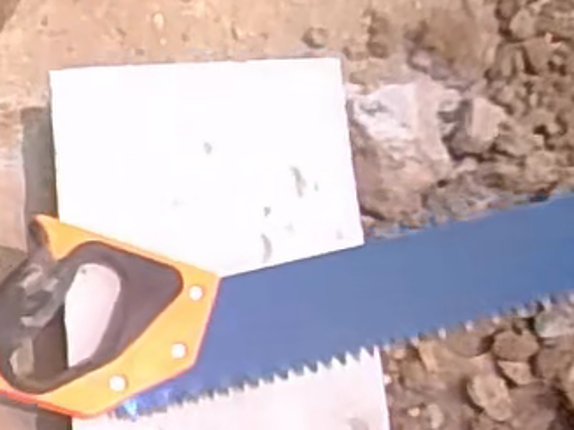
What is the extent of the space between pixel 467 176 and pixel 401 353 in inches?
5.90

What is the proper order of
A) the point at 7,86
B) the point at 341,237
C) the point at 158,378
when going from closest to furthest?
1. the point at 158,378
2. the point at 341,237
3. the point at 7,86

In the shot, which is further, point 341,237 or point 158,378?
point 341,237

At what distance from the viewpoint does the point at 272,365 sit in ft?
2.153

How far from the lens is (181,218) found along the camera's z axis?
0.683 meters

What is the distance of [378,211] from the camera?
0.797 m

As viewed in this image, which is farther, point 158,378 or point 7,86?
point 7,86

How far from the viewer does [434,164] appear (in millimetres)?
803

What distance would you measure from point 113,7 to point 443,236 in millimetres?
315

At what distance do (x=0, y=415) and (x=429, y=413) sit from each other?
0.298 m

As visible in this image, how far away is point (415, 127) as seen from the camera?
811 mm

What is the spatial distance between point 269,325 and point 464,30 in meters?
0.300

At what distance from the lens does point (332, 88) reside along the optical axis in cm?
71.9

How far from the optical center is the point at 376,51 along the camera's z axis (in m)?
0.845

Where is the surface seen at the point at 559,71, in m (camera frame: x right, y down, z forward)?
(0.206, -0.108, 0.828)

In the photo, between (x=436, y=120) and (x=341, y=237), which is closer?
(x=341, y=237)

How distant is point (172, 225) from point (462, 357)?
224 mm

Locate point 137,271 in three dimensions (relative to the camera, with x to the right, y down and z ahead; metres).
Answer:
(-0.092, 0.034, 0.648)

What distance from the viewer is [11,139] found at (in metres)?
0.780

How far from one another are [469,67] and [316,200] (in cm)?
21.0

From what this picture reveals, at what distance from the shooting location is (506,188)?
797 mm

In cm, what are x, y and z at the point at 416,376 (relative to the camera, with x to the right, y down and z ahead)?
(9.2, 11.4, 74.8)

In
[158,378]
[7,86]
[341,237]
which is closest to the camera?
[158,378]
